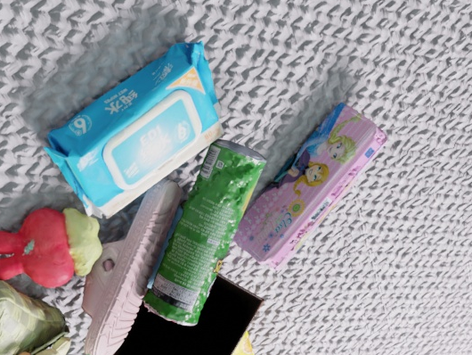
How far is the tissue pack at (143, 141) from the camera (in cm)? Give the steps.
Edges: (65, 179), (211, 75)
Real size parallel to the image plane ≈ 20.1 cm
Apparent size = √((211 - 65)² + (179 - 75)²) = 179 px
Focal length ≈ 820 px
Depth = focal length × real size / apparent size = 820 × 20.1 / 179 = 92.1 cm
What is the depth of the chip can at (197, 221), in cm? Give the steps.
Edges: (240, 145), (166, 320)
Real size parallel to the image plane ≈ 22.9 cm
Apparent size = √((240 - 166)² + (320 - 145)²) = 190 px
Depth = focal length × real size / apparent size = 820 × 22.9 / 190 = 98.8 cm
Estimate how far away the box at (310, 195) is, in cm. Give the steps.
Edges: (367, 118), (251, 256)
Real size parallel to the image plane ≈ 24.1 cm
Apparent size = √((367 - 251)² + (256 - 118)²) = 180 px
Depth = focal length × real size / apparent size = 820 × 24.1 / 180 = 109.8 cm
